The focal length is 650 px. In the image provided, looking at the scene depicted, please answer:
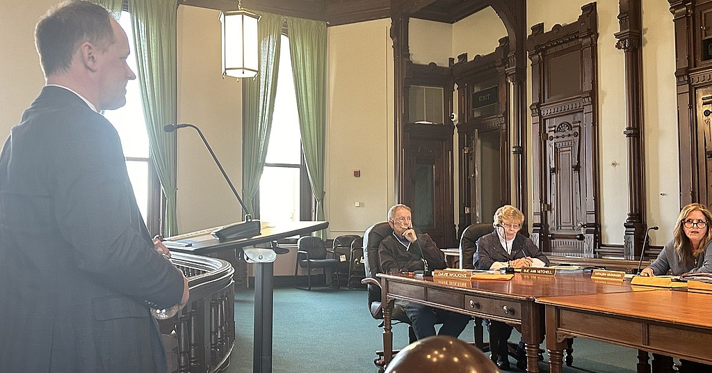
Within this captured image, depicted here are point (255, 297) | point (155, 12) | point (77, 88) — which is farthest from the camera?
point (155, 12)

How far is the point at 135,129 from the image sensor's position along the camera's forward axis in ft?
31.1

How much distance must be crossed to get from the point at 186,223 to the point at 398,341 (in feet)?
15.9

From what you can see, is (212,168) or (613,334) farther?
(212,168)

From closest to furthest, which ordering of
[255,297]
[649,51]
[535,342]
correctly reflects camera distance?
[255,297], [535,342], [649,51]

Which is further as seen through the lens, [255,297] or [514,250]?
[514,250]

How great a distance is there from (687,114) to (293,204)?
5999mm

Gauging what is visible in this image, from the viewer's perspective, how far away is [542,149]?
8.55 meters

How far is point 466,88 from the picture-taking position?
10.4 m

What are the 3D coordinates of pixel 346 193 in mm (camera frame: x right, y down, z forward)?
(-155, 121, 10663)

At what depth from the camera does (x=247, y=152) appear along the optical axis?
10.1 meters

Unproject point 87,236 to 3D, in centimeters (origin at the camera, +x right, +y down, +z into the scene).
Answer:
(-56, 10, 134)

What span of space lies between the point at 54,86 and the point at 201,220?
8.52 meters

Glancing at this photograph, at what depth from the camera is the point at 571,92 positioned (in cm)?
811

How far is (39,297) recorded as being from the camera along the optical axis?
1364 millimetres

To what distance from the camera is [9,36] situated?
28.3 ft

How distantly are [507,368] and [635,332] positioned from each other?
2262 mm

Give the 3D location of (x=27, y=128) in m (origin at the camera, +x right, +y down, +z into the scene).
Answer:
(-0.72, -0.13, 1.40)

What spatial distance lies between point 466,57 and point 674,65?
3977mm

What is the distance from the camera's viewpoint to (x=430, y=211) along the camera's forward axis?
10618mm

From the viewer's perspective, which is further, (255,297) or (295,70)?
(295,70)

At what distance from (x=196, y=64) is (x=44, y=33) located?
868cm

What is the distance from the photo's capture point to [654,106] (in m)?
7.06
